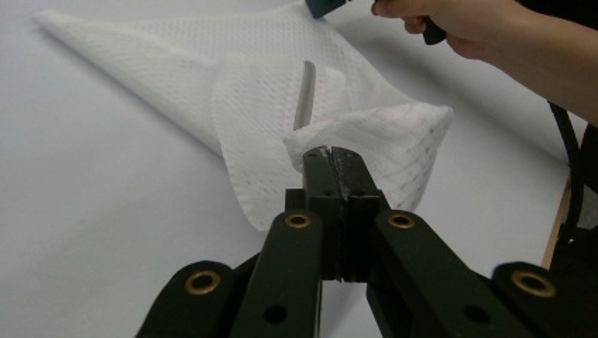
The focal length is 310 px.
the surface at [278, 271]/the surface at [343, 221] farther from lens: the surface at [343, 221]
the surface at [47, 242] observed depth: 16.8 centimeters
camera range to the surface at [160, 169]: 20.9 centimeters
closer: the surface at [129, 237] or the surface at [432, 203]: the surface at [129, 237]
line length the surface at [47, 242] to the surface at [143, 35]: 18.3 centimeters
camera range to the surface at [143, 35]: 26.3 centimeters
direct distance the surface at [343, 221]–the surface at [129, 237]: 14.9 centimeters
